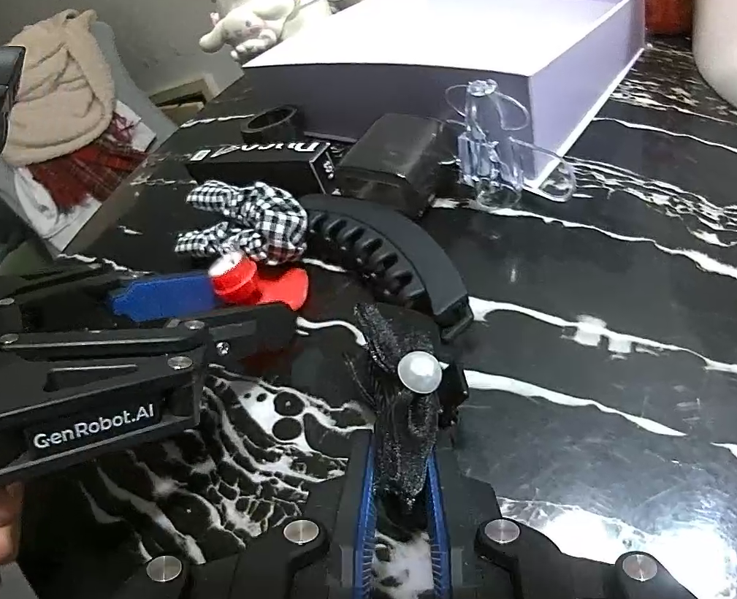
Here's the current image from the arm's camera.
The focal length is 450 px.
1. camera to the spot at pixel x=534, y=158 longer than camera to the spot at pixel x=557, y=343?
yes
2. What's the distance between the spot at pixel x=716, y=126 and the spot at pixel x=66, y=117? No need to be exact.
1032 mm
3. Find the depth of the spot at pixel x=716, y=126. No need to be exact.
198 mm
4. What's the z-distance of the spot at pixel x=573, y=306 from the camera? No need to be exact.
155 mm
